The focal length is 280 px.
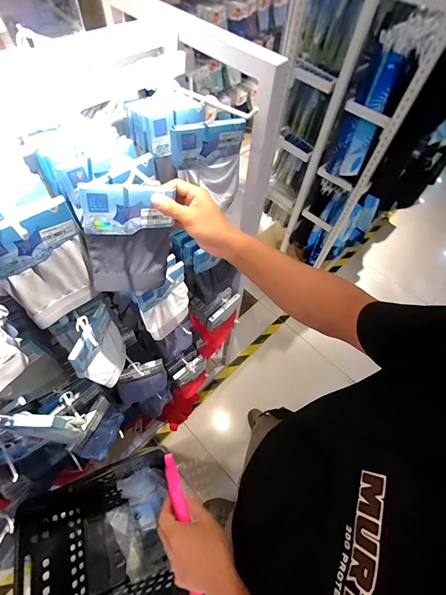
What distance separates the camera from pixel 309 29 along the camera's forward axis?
1.17 metres

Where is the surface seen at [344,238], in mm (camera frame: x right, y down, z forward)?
(798, -390, 1856)

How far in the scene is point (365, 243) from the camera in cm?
232.9

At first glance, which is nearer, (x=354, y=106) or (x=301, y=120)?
(x=354, y=106)

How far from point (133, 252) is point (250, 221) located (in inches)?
12.97

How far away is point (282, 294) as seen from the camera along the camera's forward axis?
439 mm

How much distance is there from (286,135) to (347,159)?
41.5cm

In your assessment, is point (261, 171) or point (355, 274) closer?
point (261, 171)

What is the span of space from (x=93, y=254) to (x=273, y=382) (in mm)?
1319

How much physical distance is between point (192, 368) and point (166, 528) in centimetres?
65.6

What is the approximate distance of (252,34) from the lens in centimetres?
217.6

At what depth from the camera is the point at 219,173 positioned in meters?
0.54

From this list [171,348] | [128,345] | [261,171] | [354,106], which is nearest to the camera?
[261,171]

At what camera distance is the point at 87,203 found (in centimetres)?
38.3

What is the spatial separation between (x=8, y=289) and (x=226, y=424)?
4.522 ft

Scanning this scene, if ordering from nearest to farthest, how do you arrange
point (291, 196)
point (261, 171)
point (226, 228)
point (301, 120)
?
point (226, 228) → point (261, 171) → point (301, 120) → point (291, 196)

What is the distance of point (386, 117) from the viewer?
1069 millimetres

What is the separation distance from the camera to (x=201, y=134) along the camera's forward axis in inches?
18.52

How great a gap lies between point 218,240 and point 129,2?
58.8cm

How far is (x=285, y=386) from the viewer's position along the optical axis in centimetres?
150.8

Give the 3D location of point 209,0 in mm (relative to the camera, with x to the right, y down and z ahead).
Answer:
(-85, -1850, 1763)

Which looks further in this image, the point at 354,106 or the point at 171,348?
the point at 354,106

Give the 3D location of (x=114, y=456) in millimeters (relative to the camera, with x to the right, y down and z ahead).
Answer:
(-536, 785, 1398)
